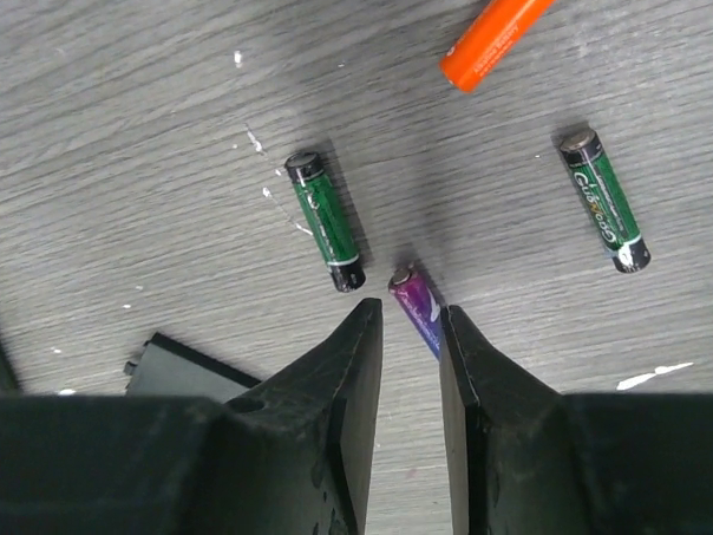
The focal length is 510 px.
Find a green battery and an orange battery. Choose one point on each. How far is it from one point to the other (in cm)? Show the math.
Green battery: pixel (592, 174), depth ≈ 12.8 cm
Orange battery: pixel (511, 10), depth ≈ 10.9 cm
Gap in the image plane ≈ 4.0 cm
Depth gap = 12.8 − 10.9 = 1.9 cm
Straight-line distance = √(gap in the image plane² + depth gap²) = √(4.0² + 1.9²) = 4.4 cm
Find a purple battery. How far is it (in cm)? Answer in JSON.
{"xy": [407, 284], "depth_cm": 15.4}
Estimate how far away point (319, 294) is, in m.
0.17
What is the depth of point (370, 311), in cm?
13.3
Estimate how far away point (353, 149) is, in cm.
14.0
